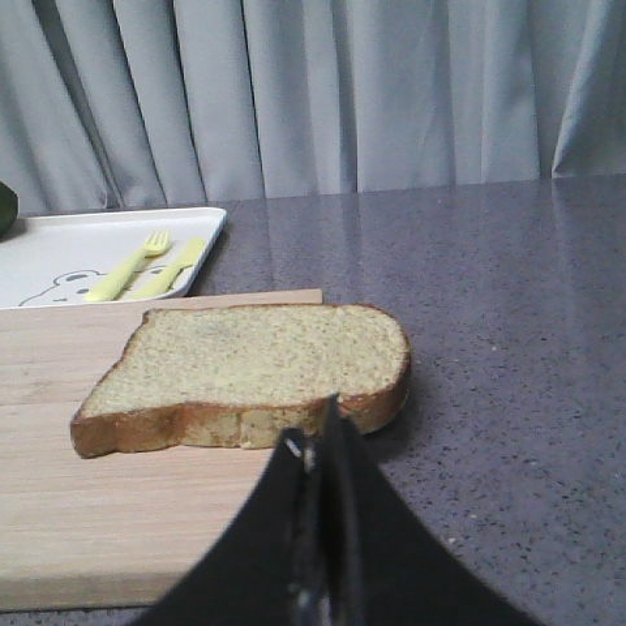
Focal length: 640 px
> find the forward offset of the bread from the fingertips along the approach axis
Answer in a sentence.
The gripper's remaining advance to be level with the bread is 15.7 centimetres.
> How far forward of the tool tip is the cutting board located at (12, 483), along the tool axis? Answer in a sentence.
Depth-wise, along the approach, the cutting board lies in front of the fingers by 11.5 centimetres.
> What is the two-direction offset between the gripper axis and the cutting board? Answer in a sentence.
You point straight at the cutting board after moving 12.0 centimetres left and 8.7 centimetres down.
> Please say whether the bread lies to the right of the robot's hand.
no
